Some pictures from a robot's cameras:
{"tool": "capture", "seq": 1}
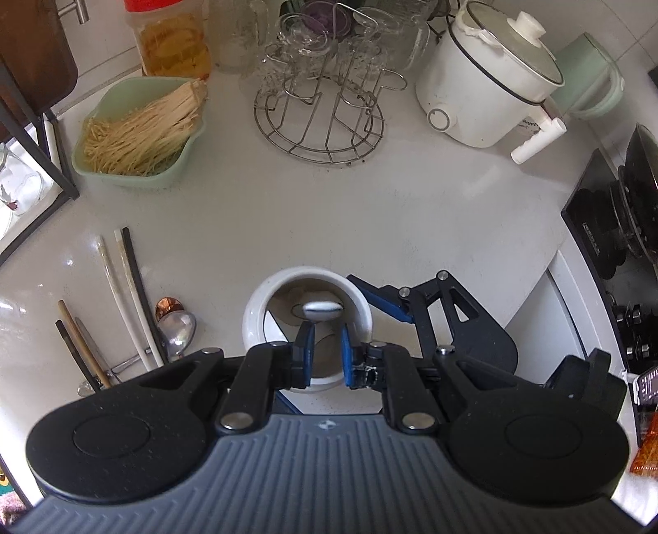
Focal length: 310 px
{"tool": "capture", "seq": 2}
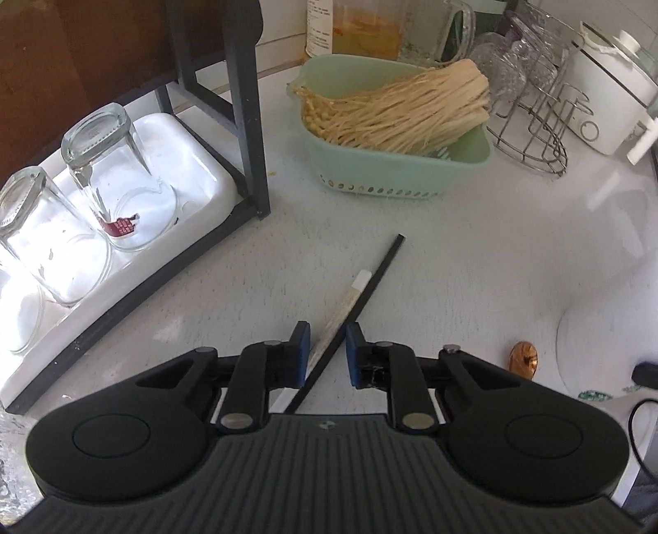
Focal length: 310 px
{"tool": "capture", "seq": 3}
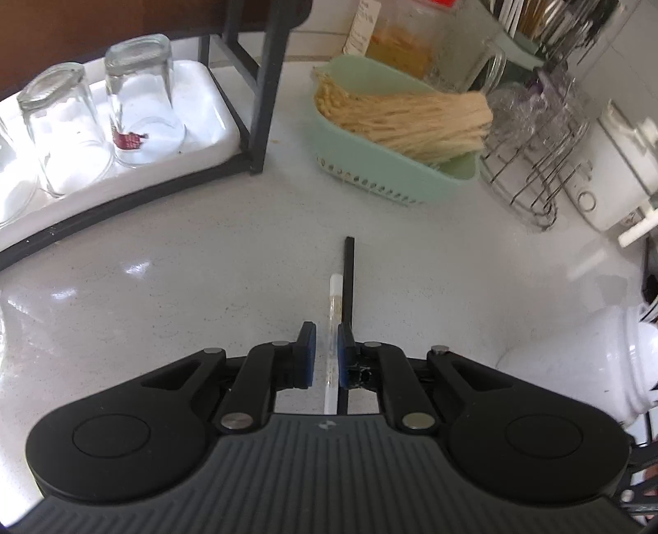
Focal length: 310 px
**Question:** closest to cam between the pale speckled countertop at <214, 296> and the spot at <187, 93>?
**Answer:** The pale speckled countertop at <214, 296>, by the look of it.

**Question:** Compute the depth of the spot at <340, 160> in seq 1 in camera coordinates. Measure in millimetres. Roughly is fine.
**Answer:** Estimated at 352 millimeters.

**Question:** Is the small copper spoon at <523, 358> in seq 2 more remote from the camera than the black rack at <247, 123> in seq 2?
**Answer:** Yes.

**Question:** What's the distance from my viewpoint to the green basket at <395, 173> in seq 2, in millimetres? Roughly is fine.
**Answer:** It's 177 millimeters away.

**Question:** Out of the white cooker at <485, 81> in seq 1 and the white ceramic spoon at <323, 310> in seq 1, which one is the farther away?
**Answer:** It would be the white cooker.

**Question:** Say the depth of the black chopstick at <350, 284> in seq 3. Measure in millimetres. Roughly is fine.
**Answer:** 200 millimeters or so.

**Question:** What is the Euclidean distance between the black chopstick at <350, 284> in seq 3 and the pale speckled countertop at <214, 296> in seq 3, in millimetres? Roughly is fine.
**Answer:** Estimated: 86 millimeters.

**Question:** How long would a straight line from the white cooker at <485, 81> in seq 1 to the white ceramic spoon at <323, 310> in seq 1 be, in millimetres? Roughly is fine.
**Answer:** Estimated: 342 millimeters.

